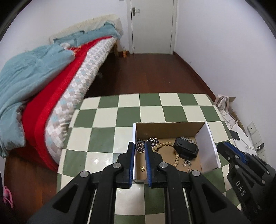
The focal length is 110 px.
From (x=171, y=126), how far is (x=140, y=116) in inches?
4.56

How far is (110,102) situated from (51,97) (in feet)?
0.911

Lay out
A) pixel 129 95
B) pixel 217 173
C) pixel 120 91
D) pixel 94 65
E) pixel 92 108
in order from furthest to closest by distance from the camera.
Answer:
pixel 120 91
pixel 94 65
pixel 129 95
pixel 92 108
pixel 217 173

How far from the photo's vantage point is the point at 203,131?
22.8 centimetres

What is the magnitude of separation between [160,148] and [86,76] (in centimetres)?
54.5

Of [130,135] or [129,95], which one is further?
[129,95]

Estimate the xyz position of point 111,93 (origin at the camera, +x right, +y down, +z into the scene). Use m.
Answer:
(-0.296, -0.253, 1.085)

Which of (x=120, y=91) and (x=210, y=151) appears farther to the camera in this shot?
(x=120, y=91)

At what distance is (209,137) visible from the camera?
0.201m

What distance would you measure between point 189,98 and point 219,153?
28.7cm

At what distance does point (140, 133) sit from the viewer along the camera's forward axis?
0.255m

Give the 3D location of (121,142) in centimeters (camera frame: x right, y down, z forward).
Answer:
(-4.7, 6.7, 27.3)

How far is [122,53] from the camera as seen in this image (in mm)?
1857

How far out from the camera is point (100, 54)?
2.552 ft

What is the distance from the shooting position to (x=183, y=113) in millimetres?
330

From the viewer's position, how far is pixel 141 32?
1.521 m

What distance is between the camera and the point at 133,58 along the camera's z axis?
5.713 ft
